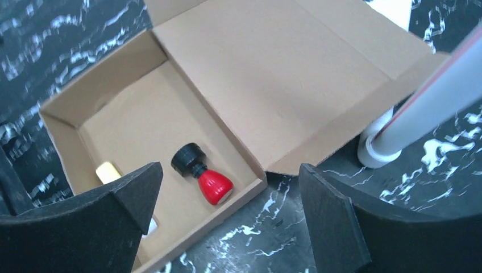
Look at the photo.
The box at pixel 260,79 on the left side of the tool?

Nope

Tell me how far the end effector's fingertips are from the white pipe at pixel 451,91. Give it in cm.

I'd put it at 12.7 centimeters.

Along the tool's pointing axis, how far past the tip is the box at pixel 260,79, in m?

About 0.156 meters.

